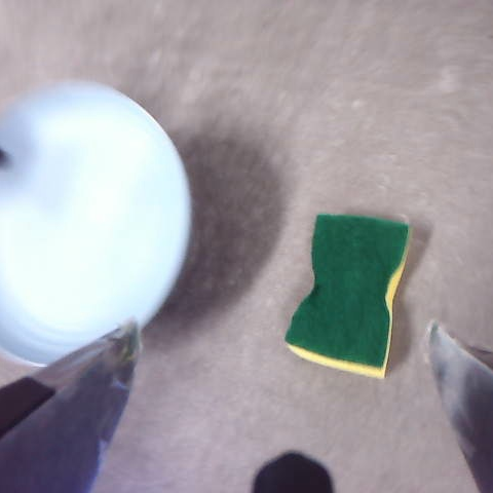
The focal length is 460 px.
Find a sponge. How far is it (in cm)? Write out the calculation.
Pixel: (349, 292)
Edges: (333, 367), (360, 214)
Size in the image = √((360 − 333)² + (367 − 214)²) = 155 px
Actual size ≈ 10.5 cm
Depth = focal length × actual size / size in the image = 460 × 10.5 / 155 = 31.2 cm
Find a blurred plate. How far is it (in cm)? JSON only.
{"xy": [67, 222], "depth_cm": 36.5}
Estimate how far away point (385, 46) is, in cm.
42.4
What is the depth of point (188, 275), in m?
0.39
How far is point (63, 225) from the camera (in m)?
0.36
